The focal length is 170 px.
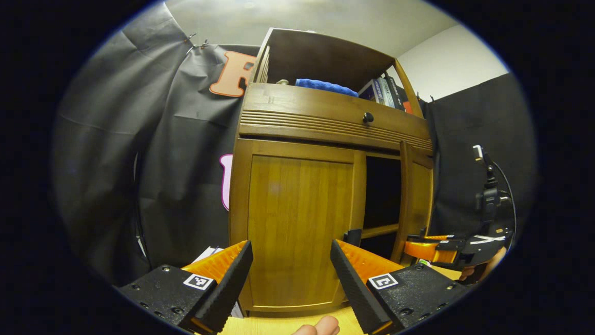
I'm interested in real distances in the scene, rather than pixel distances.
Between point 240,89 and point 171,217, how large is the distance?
0.669 metres

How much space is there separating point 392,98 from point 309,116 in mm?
428

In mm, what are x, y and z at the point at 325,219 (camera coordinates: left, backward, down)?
(-54, -295, 113)

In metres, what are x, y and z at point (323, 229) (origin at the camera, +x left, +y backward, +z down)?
(-0.050, -0.292, 0.135)

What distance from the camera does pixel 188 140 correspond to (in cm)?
49.8

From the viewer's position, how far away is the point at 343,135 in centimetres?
31.5

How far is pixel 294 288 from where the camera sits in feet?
0.869

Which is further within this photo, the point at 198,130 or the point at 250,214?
the point at 198,130

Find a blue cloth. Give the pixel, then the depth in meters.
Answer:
[323,86], 0.365 meters

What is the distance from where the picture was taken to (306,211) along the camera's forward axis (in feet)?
0.951

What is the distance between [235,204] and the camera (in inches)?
10.34

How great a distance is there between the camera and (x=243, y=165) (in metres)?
0.274

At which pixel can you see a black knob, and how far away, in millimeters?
[368, 117], 317 millimeters

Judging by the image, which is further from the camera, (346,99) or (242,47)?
(242,47)

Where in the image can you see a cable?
(512, 199)

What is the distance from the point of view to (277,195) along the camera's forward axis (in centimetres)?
28.2

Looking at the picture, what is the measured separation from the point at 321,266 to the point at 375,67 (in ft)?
2.780

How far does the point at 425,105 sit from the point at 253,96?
1.260 meters

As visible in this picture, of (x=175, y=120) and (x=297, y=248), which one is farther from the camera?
(x=175, y=120)

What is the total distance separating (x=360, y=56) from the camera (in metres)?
0.501
